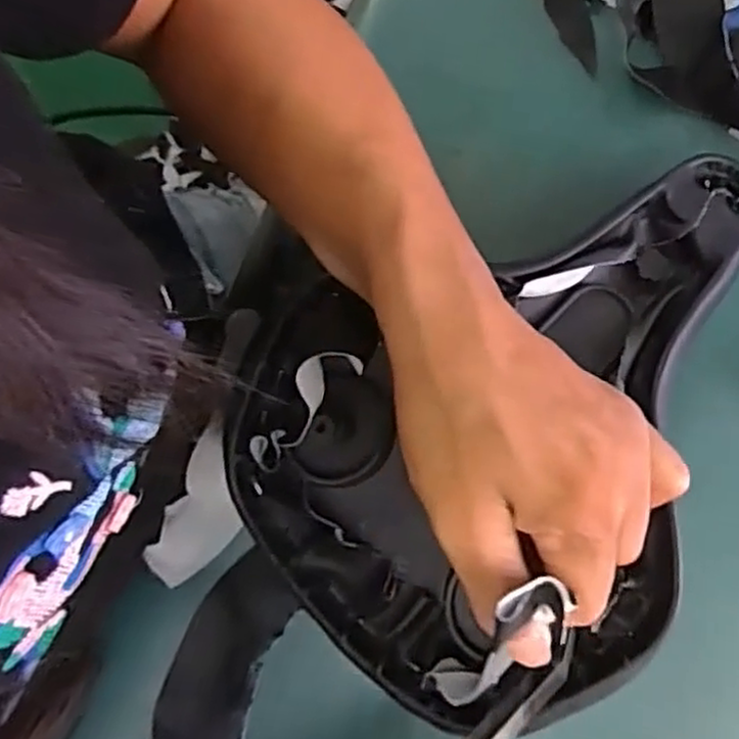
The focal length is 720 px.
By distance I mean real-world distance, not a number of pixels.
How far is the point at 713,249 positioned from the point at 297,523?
203mm

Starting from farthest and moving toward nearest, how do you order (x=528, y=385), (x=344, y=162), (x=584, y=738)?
(x=584, y=738), (x=344, y=162), (x=528, y=385)

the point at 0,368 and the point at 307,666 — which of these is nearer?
the point at 0,368

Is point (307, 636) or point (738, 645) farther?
point (307, 636)

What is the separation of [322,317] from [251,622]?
0.14 meters

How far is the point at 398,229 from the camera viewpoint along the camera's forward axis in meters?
0.23

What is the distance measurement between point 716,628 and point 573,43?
28.8 cm

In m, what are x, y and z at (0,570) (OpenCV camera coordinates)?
(-0.086, 0.046, 0.207)

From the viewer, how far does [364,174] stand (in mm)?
243

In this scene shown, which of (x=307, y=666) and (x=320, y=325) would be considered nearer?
(x=320, y=325)

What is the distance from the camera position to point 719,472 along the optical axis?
31.2cm

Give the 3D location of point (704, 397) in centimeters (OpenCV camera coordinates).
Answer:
(15.4, 1.3, 31.2)

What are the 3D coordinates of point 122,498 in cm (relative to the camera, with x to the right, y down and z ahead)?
(-7.1, 3.6, 24.8)

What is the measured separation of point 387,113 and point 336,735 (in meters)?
0.26

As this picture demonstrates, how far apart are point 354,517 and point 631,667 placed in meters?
0.12

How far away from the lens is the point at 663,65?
1.091 ft

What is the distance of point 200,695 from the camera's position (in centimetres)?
34.6

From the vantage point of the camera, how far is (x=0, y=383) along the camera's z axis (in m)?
0.19

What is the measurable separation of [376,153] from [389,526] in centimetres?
14.8

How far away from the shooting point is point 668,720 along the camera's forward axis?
12.19 inches

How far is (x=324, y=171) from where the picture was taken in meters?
0.25

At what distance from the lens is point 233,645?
1.133 feet

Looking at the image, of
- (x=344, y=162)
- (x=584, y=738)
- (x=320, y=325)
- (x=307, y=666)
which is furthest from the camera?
(x=307, y=666)
